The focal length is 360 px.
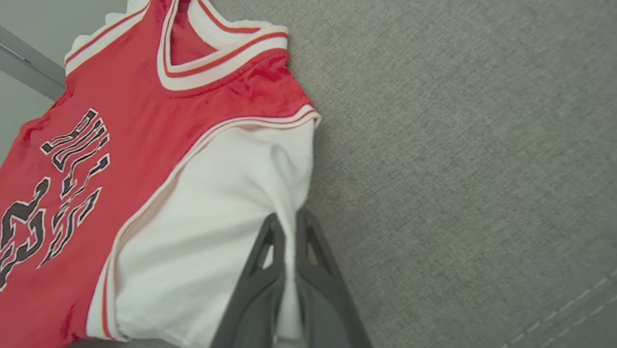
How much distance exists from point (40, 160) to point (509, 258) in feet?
1.229

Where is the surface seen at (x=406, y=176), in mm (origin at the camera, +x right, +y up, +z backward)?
(40, -1, -149)

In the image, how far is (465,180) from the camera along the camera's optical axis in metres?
0.139

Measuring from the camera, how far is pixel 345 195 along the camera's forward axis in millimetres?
158

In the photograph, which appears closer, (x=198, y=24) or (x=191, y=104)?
(x=191, y=104)

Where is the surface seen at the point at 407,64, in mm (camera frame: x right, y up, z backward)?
(45, 50, -170)

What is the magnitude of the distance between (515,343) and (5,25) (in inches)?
32.97

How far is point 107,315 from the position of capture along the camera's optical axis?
141mm

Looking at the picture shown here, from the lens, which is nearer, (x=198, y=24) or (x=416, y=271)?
(x=416, y=271)

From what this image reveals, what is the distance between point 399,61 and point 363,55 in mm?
20

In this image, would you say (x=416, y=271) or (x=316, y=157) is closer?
(x=416, y=271)

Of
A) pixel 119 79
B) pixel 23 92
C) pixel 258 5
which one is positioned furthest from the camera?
pixel 23 92

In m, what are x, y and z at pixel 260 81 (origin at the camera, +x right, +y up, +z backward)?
(-0.027, 0.052, -0.203)

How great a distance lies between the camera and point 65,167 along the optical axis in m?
0.277

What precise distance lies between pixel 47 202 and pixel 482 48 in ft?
1.021

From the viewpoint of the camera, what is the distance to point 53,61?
0.662m

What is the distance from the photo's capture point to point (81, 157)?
0.269m

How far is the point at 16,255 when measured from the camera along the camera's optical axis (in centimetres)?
25.8

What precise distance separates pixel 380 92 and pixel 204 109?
104 millimetres

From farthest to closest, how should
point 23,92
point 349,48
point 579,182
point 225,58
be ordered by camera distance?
point 23,92
point 225,58
point 349,48
point 579,182

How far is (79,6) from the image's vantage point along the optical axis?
627mm

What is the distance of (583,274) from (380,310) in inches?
2.59

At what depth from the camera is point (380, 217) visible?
148 mm
